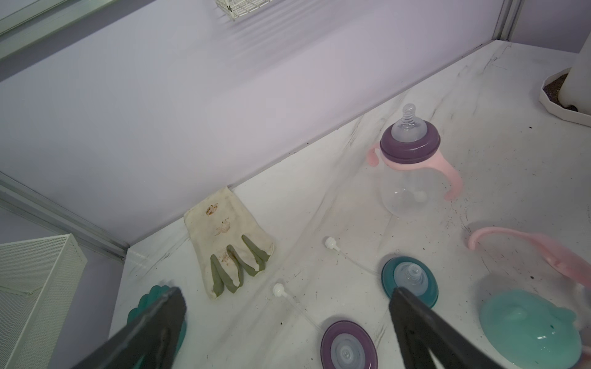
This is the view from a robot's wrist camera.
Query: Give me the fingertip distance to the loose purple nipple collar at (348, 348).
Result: Approx. 21.7 centimetres.
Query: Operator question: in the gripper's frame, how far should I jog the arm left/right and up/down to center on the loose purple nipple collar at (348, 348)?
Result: Right: 7.0 centimetres, then down: 19.1 centimetres.
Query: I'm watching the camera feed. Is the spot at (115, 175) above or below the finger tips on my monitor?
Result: Above.
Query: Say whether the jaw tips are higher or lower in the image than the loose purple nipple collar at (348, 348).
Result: Higher.
